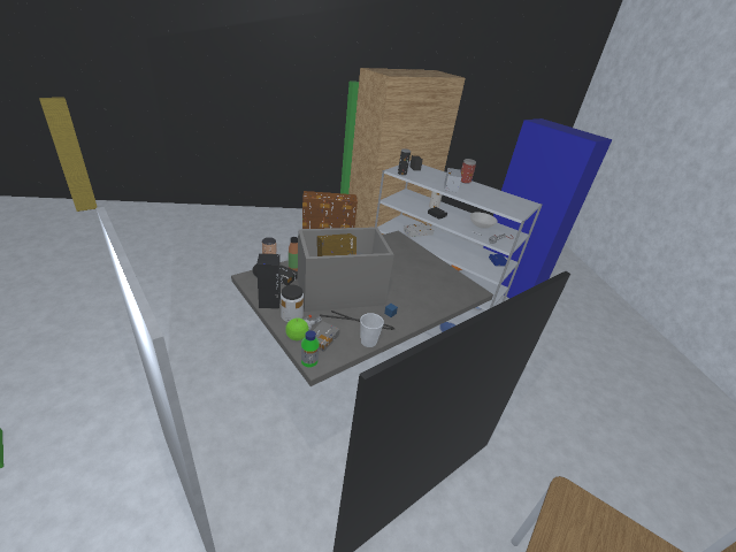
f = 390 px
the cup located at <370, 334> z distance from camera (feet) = 4
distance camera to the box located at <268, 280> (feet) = 4
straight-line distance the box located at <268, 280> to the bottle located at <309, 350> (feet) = 1
